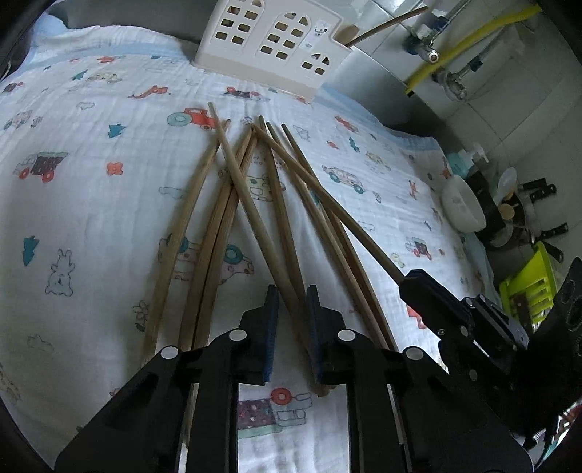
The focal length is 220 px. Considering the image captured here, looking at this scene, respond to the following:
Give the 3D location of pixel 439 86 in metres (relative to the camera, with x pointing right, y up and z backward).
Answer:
(0.357, 0.361, -0.368)

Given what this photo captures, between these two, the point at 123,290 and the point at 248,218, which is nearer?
the point at 123,290

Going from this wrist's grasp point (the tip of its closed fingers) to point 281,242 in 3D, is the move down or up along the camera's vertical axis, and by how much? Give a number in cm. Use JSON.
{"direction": "up", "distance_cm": 3.0}

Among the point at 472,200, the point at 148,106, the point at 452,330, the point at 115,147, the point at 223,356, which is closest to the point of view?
the point at 223,356

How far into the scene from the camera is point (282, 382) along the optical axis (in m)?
0.10

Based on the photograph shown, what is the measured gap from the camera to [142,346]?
7.9 centimetres

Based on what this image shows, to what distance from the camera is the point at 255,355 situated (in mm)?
71

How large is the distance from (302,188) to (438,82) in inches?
19.26

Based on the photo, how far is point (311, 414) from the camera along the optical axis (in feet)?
0.33

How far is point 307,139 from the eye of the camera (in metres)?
0.23

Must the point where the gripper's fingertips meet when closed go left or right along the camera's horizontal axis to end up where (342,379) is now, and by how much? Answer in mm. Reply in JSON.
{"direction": "right", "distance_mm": 17}

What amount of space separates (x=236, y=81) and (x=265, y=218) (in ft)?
0.67

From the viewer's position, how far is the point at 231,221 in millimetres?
134

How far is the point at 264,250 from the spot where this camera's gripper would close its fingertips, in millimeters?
30

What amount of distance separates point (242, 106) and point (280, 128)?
0.157 feet

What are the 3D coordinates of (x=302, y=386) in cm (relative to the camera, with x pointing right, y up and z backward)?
(0.5, -8.6, -10.7)

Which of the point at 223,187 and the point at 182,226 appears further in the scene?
the point at 223,187

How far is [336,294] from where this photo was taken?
15.0 cm

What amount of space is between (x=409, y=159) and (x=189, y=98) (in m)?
0.41

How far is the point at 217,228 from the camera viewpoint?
12.7 centimetres

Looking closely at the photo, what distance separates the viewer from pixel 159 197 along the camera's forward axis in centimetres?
11.8

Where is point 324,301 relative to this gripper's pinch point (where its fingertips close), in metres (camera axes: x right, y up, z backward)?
(0.021, -0.009, -0.012)

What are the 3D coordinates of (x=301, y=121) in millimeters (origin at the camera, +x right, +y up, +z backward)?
(10, 137, -246)

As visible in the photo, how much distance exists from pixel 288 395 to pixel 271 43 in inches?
13.32

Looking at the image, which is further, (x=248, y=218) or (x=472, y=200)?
(x=472, y=200)

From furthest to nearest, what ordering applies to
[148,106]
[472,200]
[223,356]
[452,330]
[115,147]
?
[472,200], [148,106], [115,147], [452,330], [223,356]
